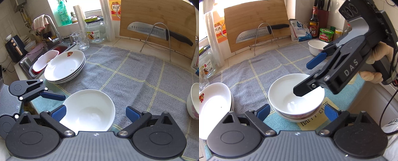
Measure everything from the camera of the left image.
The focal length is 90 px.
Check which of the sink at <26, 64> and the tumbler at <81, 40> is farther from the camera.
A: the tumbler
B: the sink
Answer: B
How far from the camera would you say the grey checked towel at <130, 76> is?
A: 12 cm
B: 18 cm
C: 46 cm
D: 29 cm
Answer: D
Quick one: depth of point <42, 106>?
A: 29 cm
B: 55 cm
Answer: A
